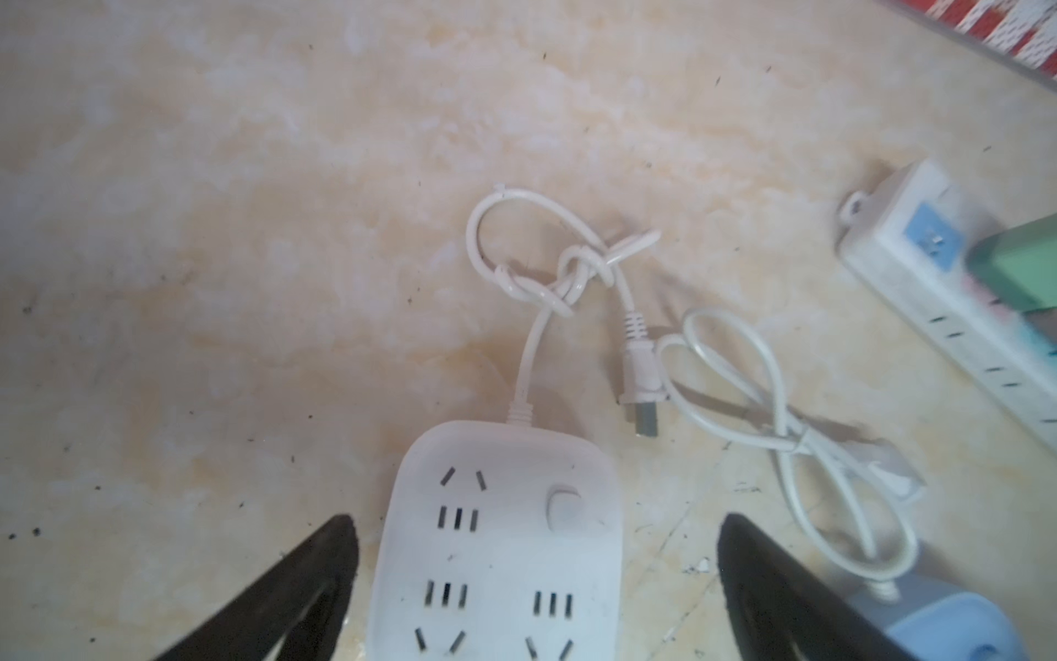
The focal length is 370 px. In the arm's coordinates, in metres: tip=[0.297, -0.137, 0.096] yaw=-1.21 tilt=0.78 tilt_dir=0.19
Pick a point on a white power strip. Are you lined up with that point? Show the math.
White power strip: pixel (919, 223)
Going straight down, the gripper lands at: (510, 503)
Error right in the image ≈ 0.248 m
Error up in the image ≈ 0.142 m
Image right, in the arm's axes = (cos(yaw), sin(yaw)) = (cos(-1.21), sin(-1.21)) = (0.353, -0.936)
Image up, in the arm's axes = (-sin(yaw), cos(yaw)) = (0.936, 0.353)
Move = error right * image right + error up * image up = 0.248 * (0.353, -0.936) + 0.142 * (0.936, 0.353) = (0.220, -0.182) m
Goal = tip + move = (0.297, -0.137) + (0.220, -0.182) = (0.517, -0.319) m
Distance to move = sqrt(0.220^2 + (-0.182)^2) = 0.286 m
Lined up (within 0.02 m)? 0.286 >= 0.02, so no
